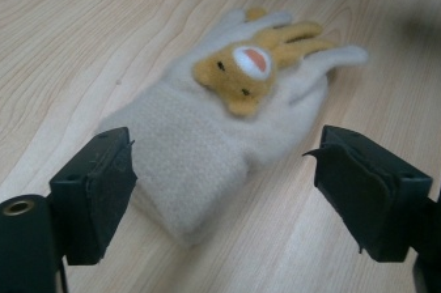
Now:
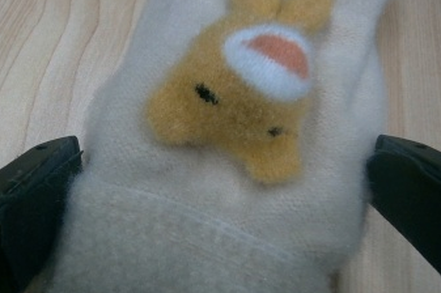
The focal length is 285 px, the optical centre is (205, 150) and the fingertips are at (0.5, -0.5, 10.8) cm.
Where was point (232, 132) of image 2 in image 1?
[226, 84]
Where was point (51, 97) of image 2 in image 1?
[144, 59]
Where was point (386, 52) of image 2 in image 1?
[340, 102]
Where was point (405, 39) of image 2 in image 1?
[355, 100]
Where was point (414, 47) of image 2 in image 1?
[359, 106]
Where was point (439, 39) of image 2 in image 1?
[376, 107]
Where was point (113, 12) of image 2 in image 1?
[192, 28]
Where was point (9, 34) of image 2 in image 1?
[133, 20]
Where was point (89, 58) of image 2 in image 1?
[171, 47]
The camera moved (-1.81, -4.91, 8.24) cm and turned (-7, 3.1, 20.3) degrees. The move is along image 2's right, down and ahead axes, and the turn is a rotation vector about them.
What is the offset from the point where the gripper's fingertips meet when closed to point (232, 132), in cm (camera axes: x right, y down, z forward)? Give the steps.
Match in image 1: (226, 84)
Lens distortion: small
Without the rotation = (226, 84) rotated by (7, -3.1, -20.3) degrees = (180, 46)
Shift in y = 46 - 132 = -86 px
Pixels from centre = 46 - 150 = -104 px
Depth = (focal length × move down - pixels from centre × move ahead) / shift = (285 × (-4.91) - (-104) × 8.24) / (-86) = (-1399.35 - (-856.96)) / (-86) = -542.39 / (-86) = 6.3 cm
Right of the camera = (x - centre x) × depth / focal length = (232 - 205) × 6.3 / 285 = 0.6 cm
Down from the camera = (y - centre y) × depth / focal length = (132 - 150) × 6.3 / 285 = -0.4 cm
From the fingertips = (right, down, depth) - fingertips = (0.6, -0.4, 6.3) - (0.5, -0.5, 10.8) = (0.1, 0.1, -4.5) cm
Is that point where the fingertips would close? maybe
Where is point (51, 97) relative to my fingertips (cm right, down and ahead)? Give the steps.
Match in image 1: (144, 59)
Lens distortion: small
Without the rotation = (144, 59) rotated by (7, -3.1, -20.3) degrees = (89, 50)
Shift in y = 50 - 97 = -47 px
Pixels from centre = 50 - 150 = -100 px
Depth = (focal length × move down - pixels from centre × move ahead) / shift = (285 × (-4.91) - (-100) × 8.24) / (-47) = (-1399.35 - (-824)) / (-47) = -575.35 / (-47) = 12.2 cm
Right of the camera = (x - centre x) × depth / focal length = (51 - 205) × 12.2 / 285 = -6.6 cm
Down from the camera = (y - centre y) × depth / focal length = (97 - 150) × 12.2 / 285 = -2.3 cm
From the fingertips = (right, down, depth) - fingertips = (-6.6, -2.3, 12.2) - (0.5, -0.5, 10.8) = (-7.1, -1.8, 1.4) cm
Is that point where the fingertips would close? no
